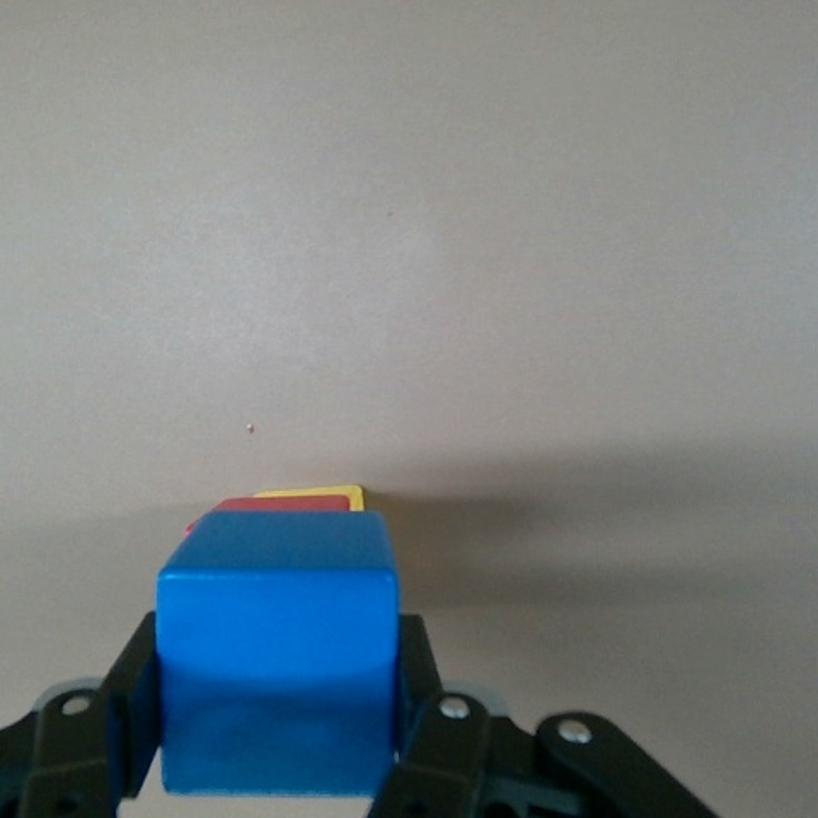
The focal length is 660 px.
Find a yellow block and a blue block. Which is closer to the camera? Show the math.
Yellow block: at (351, 493), depth ≈ 28.9 cm
Blue block: at (276, 600), depth ≈ 13.6 cm
Compare the depths: 13.6 < 28.9
Answer: blue block
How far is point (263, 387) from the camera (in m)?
0.298
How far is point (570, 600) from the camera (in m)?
0.289
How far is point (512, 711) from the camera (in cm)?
29.4
